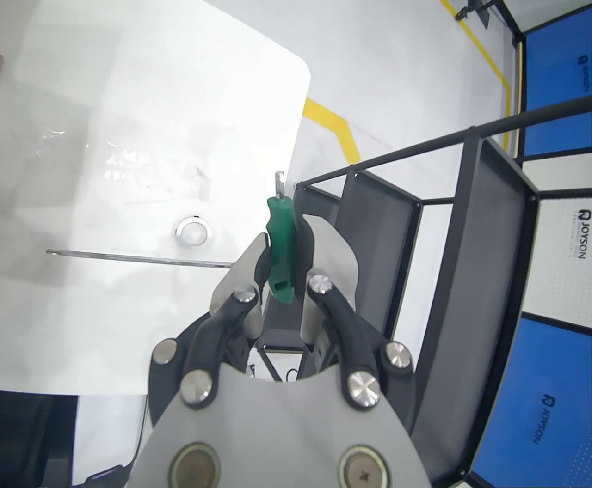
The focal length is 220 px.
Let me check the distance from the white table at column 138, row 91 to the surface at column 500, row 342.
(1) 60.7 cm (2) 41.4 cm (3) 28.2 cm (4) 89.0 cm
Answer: 4
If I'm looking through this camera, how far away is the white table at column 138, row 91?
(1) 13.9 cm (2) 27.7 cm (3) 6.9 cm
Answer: 2
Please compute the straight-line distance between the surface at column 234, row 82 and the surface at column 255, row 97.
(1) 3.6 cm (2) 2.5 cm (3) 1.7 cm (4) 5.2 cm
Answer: 1
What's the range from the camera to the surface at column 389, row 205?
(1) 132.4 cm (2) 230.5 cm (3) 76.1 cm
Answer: 3
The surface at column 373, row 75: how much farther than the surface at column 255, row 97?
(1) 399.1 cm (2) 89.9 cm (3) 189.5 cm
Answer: 2
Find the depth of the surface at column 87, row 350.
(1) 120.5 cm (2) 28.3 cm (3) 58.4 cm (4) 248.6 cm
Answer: 2
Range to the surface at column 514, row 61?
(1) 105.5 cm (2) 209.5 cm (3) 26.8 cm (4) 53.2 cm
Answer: 2
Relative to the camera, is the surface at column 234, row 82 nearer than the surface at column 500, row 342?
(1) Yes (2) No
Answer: 1
